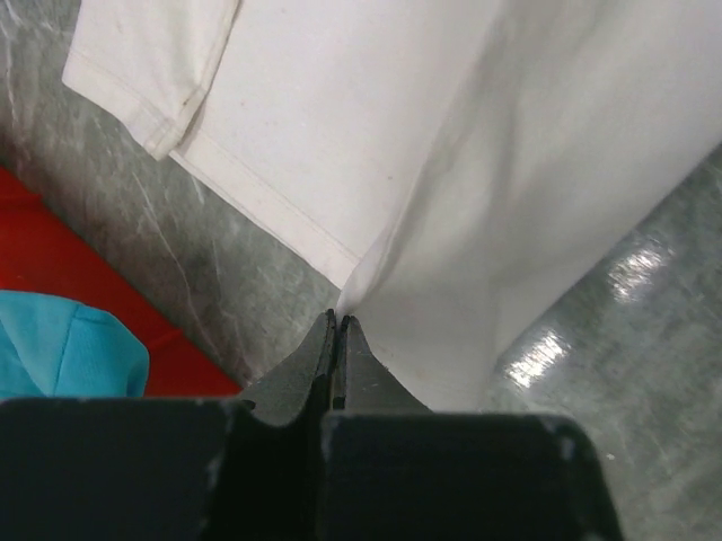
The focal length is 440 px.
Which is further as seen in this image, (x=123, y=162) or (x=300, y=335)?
(x=123, y=162)

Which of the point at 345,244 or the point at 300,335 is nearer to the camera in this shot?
the point at 345,244

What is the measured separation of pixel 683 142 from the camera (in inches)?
6.09

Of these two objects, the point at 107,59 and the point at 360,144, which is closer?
the point at 360,144

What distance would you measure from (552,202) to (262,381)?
13.8 centimetres

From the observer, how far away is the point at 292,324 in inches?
10.11

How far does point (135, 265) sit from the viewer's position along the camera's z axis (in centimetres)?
29.9

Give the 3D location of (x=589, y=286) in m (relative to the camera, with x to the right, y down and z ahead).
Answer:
(0.097, 0.006, 0.186)

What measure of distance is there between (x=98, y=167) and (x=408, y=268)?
0.23 metres

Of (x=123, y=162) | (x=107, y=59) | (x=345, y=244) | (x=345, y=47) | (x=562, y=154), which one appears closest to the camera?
(x=562, y=154)

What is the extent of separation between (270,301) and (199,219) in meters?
0.07

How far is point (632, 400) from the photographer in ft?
0.63

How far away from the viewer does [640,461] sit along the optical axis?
0.20 m

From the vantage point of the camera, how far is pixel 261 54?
0.22 m

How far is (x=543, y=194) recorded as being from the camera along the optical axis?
6.88 inches

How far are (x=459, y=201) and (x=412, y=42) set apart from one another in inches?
2.76

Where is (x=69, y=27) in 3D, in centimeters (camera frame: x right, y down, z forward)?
(-17.7, -15.0, 26.7)

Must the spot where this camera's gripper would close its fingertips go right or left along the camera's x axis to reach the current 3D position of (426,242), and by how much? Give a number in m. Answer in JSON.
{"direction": "right", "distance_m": 0.034}

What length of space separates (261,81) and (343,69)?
0.05m

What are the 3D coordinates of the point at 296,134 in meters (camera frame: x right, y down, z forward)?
(-0.031, -0.069, 0.219)

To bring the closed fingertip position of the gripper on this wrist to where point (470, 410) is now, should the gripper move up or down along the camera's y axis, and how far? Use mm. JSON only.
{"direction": "down", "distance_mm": 52}

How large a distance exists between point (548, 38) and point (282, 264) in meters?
0.16

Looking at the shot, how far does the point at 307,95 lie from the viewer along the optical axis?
8.32 inches

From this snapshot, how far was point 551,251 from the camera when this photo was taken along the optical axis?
182 millimetres

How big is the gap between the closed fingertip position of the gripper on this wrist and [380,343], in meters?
0.05

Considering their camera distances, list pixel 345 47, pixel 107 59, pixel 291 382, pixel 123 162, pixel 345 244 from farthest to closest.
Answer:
pixel 123 162 → pixel 107 59 → pixel 345 244 → pixel 345 47 → pixel 291 382

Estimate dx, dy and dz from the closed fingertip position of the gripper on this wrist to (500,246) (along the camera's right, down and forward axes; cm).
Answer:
(6.5, -2.9, 3.5)
